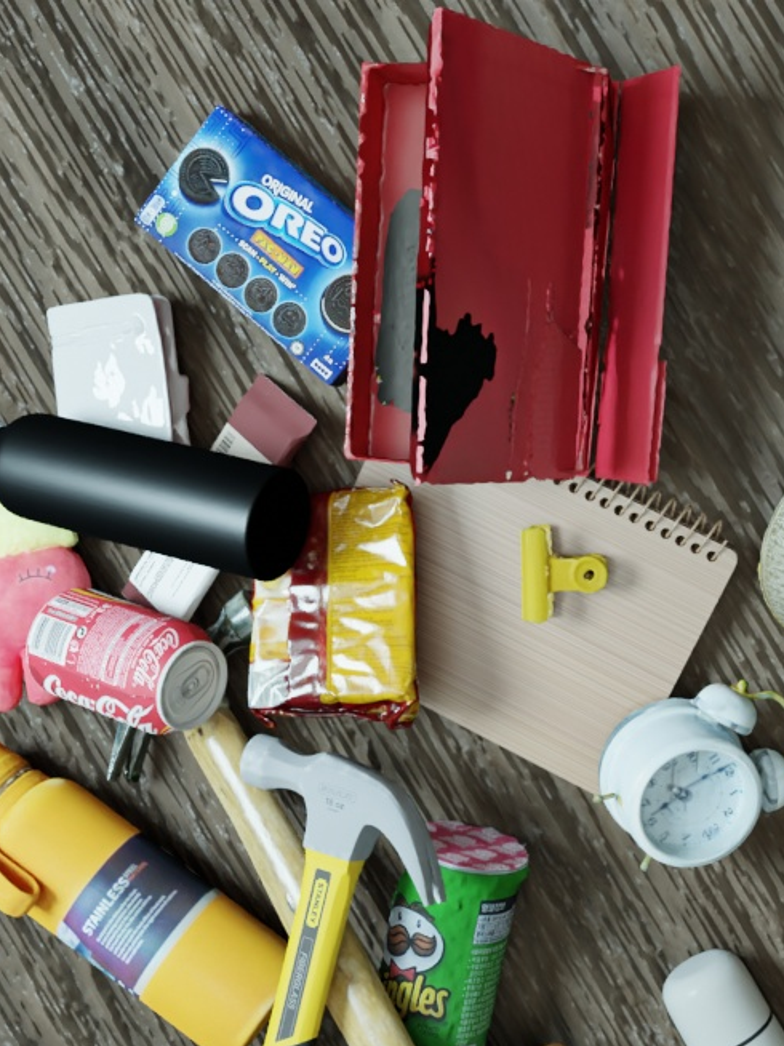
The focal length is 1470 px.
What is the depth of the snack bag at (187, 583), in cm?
84.8
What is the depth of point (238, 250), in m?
0.810
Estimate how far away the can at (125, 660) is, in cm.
82.1
